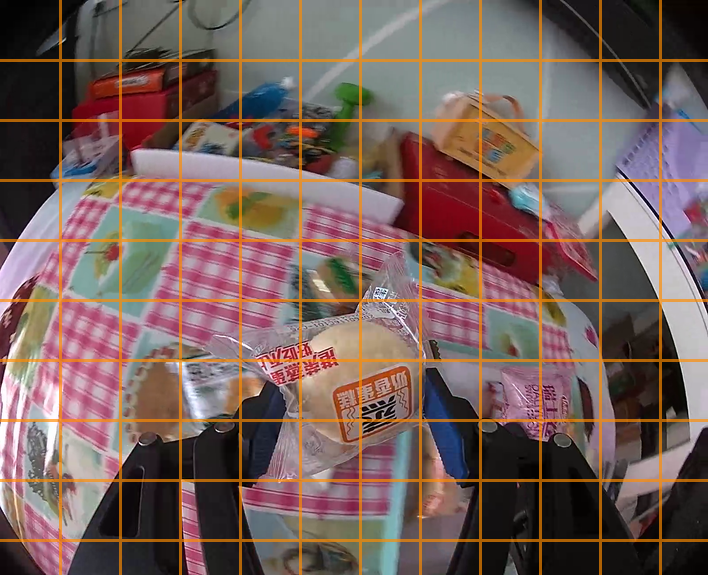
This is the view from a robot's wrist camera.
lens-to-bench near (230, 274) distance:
247 mm.
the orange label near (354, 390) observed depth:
92 mm.
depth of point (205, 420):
160 mm.
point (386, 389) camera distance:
95 mm.
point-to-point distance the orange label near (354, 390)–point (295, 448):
45 mm.
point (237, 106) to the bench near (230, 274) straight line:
423 mm.
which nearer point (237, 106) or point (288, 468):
Point (288, 468).
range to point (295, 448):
106 mm.
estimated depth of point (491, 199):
453 mm.
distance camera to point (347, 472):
196 mm.
